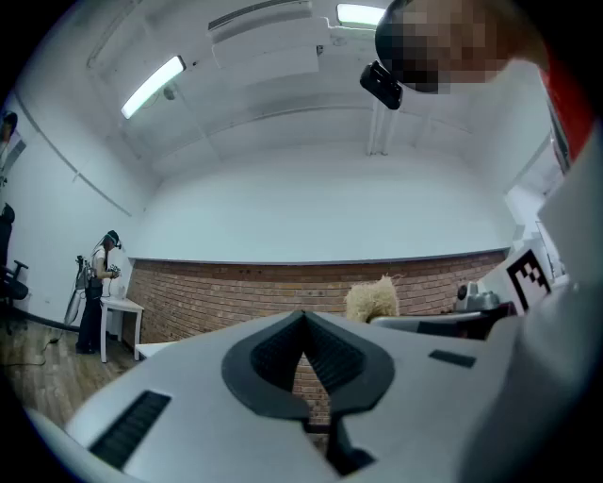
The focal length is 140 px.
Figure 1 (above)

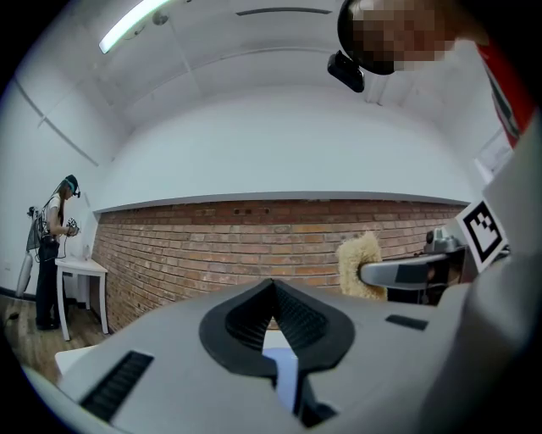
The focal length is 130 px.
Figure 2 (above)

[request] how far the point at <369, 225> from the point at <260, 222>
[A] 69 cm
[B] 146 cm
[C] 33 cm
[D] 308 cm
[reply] [A] 69 cm
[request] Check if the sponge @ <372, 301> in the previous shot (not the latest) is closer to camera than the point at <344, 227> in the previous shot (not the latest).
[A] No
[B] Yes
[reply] [B] Yes
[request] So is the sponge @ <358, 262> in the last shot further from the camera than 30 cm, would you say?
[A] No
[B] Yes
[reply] [A] No
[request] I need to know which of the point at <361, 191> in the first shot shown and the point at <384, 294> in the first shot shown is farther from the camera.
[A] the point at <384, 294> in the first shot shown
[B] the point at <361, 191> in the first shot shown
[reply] [B] the point at <361, 191> in the first shot shown
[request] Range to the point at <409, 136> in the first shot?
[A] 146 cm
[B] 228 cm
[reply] [A] 146 cm
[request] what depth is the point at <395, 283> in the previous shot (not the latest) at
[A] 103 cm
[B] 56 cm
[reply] [A] 103 cm
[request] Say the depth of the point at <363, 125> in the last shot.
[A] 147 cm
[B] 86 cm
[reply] [B] 86 cm
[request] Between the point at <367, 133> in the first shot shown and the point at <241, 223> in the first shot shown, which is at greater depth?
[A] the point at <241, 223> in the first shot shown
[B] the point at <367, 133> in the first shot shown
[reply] [B] the point at <367, 133> in the first shot shown
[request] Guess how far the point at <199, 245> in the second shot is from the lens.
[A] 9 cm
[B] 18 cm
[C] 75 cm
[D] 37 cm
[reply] [C] 75 cm
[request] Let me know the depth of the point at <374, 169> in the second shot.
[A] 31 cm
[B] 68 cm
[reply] [B] 68 cm
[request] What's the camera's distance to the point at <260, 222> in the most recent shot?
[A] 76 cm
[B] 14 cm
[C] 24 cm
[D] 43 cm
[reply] [A] 76 cm
